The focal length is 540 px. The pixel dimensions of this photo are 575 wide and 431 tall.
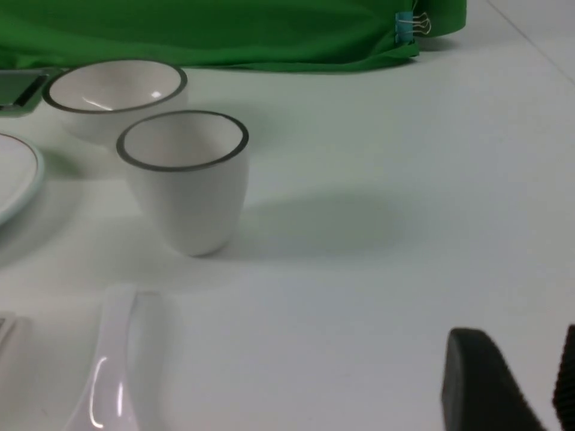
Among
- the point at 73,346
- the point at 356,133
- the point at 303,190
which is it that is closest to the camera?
the point at 73,346

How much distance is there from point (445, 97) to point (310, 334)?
0.363m

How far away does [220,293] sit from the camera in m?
0.342

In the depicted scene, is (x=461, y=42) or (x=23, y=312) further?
(x=461, y=42)

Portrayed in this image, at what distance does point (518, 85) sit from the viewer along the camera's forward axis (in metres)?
0.599

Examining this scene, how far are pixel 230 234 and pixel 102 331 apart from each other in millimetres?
101

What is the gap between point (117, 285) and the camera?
1.151ft

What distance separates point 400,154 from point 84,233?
265mm

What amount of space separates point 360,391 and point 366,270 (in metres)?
0.095

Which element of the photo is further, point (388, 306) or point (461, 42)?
point (461, 42)

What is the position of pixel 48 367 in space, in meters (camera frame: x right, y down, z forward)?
(-0.127, 0.082, 0.301)

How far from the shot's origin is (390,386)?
282 mm

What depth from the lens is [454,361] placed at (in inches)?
3.72

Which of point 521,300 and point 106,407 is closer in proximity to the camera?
point 106,407

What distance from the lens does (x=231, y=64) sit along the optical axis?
63.8 cm

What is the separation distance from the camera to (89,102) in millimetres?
486

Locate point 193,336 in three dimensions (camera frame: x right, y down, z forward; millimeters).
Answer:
(-54, 69, 314)

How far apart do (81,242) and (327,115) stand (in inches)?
10.52

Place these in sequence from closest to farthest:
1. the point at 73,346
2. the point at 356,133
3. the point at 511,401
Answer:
1. the point at 511,401
2. the point at 73,346
3. the point at 356,133

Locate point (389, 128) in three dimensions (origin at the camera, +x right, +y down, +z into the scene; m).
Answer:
(0.098, -0.084, 0.520)

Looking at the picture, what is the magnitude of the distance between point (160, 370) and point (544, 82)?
52.9cm

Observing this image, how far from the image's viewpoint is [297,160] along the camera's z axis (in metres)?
0.473

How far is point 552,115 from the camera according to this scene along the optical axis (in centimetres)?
53.8
